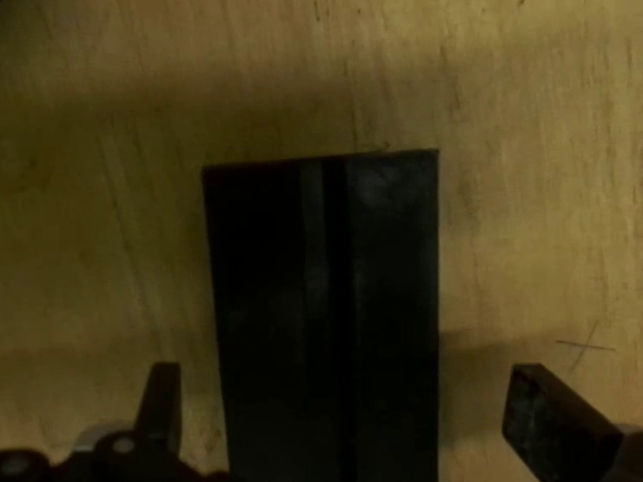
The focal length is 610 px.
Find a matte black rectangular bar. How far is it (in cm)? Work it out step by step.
Position in the image: (322, 222)
Edges: (218, 339), (437, 332)
Span in the image = √((437 - 218)² + (339 - 332)²) = 219 px
Real span ≈ 6.3 cm
Depth = focal length × real span / span in the image = 610 × 6.3 / 219 = 17.5 cm
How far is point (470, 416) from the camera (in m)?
0.198
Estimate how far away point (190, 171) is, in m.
0.174
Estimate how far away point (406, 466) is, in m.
0.185
